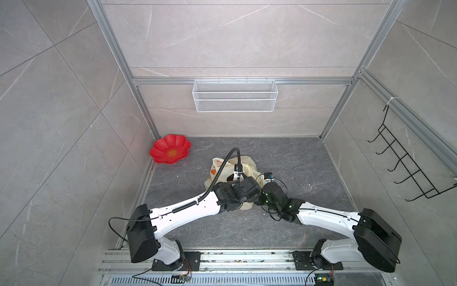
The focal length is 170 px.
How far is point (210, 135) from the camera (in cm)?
126.0
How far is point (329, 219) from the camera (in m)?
0.509
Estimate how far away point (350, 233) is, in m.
0.465
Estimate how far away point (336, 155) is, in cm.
111.2
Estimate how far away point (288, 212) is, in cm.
61.6
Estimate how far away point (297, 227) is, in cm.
84.5
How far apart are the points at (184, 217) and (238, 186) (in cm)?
19.6
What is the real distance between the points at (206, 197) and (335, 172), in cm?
94.3
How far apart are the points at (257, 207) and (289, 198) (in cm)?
27.3
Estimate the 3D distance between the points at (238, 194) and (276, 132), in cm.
79.9
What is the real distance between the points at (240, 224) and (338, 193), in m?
0.565
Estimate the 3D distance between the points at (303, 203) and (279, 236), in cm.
30.2
